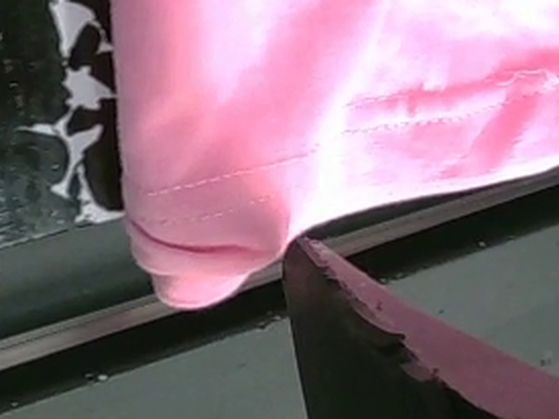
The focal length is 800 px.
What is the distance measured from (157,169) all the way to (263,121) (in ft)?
0.07

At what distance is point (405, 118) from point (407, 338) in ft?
0.26

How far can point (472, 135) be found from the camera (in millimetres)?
176

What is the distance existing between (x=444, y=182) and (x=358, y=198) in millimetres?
19

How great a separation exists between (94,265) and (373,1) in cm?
7.6

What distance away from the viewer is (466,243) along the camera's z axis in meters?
0.23

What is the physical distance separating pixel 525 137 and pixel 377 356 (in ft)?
0.31

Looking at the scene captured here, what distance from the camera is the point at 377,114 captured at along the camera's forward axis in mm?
167

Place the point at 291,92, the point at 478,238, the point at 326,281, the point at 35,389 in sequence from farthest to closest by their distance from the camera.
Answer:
the point at 478,238, the point at 35,389, the point at 291,92, the point at 326,281

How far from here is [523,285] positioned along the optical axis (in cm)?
25.2

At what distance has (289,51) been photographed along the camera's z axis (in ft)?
0.47

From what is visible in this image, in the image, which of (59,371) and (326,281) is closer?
(326,281)

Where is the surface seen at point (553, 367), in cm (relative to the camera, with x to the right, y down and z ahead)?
(9.1, 5.3, 28.9)

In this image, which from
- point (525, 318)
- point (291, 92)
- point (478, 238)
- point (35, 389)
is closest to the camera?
point (291, 92)

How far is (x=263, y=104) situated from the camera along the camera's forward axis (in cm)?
14.5

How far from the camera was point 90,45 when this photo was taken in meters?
0.13

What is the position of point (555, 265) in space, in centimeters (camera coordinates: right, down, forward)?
(8.2, 1.6, 25.6)

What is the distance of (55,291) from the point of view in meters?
0.16

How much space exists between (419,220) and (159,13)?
0.11 meters

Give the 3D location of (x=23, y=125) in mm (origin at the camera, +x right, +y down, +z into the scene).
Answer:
(-45, -15, 134)

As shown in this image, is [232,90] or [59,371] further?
[59,371]

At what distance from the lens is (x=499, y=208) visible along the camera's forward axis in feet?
0.77
